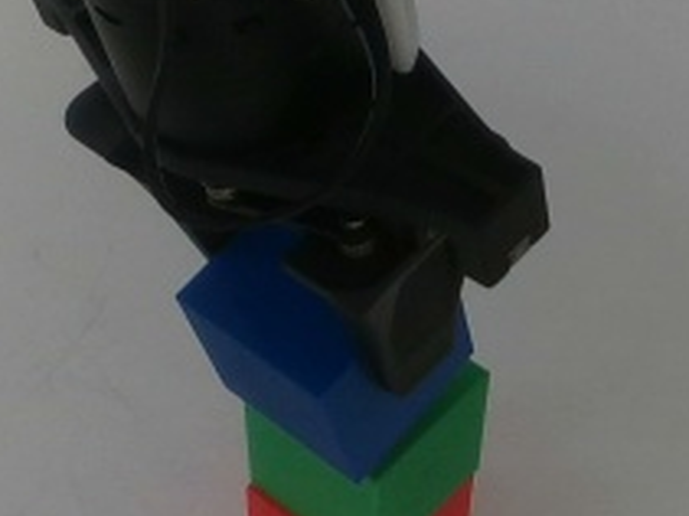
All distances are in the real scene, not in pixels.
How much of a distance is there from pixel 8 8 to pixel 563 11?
0.249 m

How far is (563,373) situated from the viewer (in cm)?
54.2

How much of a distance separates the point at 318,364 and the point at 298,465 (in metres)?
0.079

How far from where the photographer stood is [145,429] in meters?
0.521

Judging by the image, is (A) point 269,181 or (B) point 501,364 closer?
(A) point 269,181

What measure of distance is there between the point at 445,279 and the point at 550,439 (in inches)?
8.25

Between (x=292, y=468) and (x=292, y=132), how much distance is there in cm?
15.1

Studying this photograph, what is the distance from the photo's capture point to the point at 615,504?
0.504 metres

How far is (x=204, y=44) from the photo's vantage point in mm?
276

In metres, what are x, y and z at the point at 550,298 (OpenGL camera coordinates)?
(0.080, -0.016, -0.568)

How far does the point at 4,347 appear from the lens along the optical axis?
1.782 feet

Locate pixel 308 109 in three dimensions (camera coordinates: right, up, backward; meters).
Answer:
(-0.007, 0.030, -0.294)

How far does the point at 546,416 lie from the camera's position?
1.733ft

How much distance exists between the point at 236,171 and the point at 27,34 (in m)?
0.379

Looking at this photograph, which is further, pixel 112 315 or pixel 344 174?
pixel 112 315

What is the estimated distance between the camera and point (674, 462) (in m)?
0.516

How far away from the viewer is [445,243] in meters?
0.315

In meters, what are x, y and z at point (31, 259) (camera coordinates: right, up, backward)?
(-0.118, -0.001, -0.571)

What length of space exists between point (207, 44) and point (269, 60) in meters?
0.012

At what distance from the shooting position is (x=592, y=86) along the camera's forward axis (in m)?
0.643

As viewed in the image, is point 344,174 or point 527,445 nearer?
point 344,174
